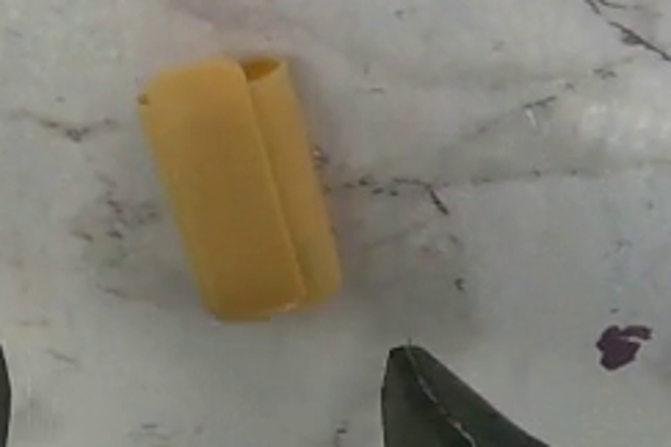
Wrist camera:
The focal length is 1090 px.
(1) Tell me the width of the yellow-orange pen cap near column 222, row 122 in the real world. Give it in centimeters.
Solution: 2.2 cm.
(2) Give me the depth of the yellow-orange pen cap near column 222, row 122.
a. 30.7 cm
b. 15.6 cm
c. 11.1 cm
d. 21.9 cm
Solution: b
